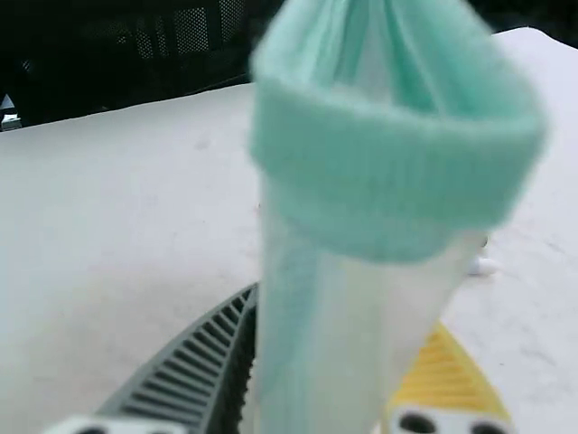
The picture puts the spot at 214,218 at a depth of 13 inches.
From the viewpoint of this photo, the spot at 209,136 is 16 inches away.
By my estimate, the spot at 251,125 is 17 inches from the camera.
